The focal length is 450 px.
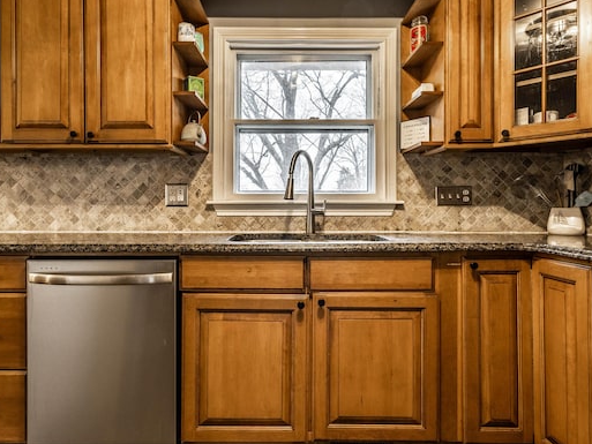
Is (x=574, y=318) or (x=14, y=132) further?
(x=14, y=132)

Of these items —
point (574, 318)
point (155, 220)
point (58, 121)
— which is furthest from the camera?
point (155, 220)

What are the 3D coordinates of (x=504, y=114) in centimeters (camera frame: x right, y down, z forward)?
(96, -49, 204)

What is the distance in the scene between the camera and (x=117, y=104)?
2.11m

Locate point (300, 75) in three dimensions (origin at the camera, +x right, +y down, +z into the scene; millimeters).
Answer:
(27, -853, 2584)

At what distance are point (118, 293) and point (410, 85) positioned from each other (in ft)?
6.02

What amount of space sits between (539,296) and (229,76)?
189cm

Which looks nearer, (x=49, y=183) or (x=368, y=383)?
(x=368, y=383)

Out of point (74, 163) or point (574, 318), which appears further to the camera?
point (74, 163)

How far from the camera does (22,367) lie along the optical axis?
6.08ft

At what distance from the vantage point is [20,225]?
2482 mm

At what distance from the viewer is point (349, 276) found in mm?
1842

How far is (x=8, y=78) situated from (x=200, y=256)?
4.21 feet

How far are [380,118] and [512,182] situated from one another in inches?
32.2

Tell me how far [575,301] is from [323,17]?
190 centimetres

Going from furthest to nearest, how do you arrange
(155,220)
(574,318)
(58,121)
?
(155,220) → (58,121) → (574,318)

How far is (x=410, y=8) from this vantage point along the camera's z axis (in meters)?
2.40

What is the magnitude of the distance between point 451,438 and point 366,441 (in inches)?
13.9

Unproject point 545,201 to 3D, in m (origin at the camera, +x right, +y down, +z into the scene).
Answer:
(1.38, -0.12, 2.46)

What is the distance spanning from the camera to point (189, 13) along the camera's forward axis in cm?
236

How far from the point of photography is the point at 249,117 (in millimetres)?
2579

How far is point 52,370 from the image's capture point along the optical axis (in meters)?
1.83

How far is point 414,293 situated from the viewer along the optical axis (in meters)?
1.84
